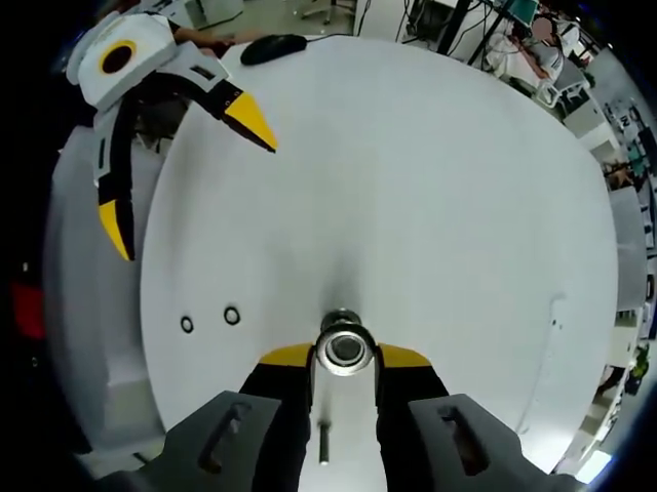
The direct distance between the large washer at (344, 335) and the spot at (313, 263) works out to 85 mm.
The spot at (293, 75) is more remote from the camera than the large washer at (344, 335) by 103 mm.
The distance between the lens and the spot at (401, 95) is 226 mm.
distance from the spot at (198, 297) to the spot at (293, 75) is roughly 307 mm
The estimated depth of the spot at (313, 263) from the camera is 195 mm.
The camera sees the spot at (387, 256) at a depth of 198 mm.
The estimated depth of the spot at (485, 312) from the camera is 193 mm.
